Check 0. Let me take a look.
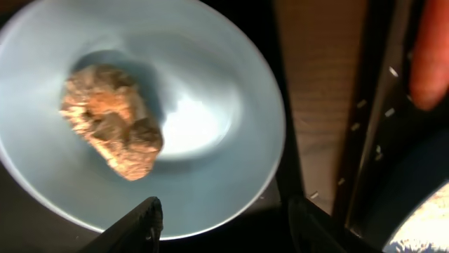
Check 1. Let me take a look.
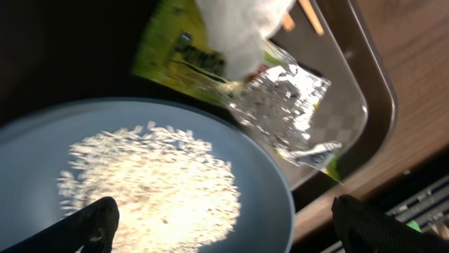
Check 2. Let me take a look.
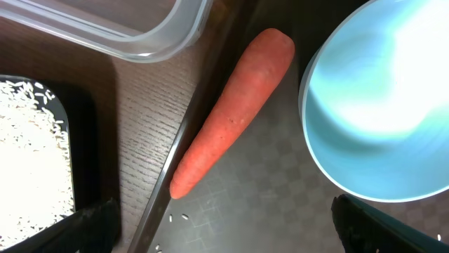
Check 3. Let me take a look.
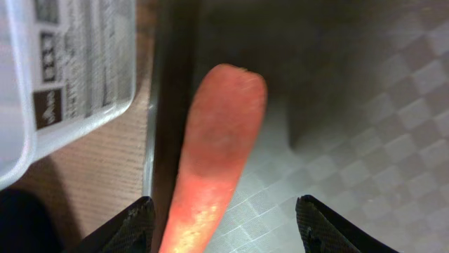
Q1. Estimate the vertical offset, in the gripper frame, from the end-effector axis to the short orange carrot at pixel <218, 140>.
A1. 3.0cm up

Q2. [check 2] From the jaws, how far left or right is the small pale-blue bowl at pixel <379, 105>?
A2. 11.6cm right

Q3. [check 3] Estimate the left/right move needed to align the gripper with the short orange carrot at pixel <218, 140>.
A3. 0.2cm left

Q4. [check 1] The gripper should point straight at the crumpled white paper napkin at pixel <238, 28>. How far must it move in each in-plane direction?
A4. 0.7cm right, then 6.6cm up

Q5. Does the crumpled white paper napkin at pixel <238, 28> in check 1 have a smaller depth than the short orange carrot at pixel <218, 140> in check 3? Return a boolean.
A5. False

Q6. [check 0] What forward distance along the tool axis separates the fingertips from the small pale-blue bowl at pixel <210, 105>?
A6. 5.6cm

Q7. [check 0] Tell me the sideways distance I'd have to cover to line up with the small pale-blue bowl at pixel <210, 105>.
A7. 0.8cm left

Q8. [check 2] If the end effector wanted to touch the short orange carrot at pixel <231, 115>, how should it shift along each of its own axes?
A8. 0.4cm right, then 1.4cm up, then 6.4cm forward

